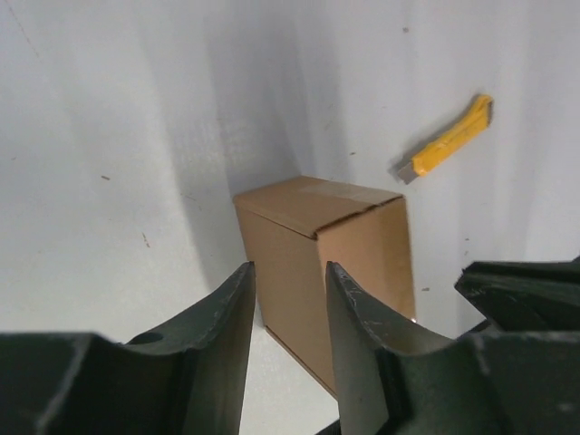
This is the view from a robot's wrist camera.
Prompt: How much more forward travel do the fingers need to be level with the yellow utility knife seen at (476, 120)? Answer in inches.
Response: ~8.6 inches.

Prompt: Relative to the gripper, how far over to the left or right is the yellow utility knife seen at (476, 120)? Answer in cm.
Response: Right by 18.5 centimeters.

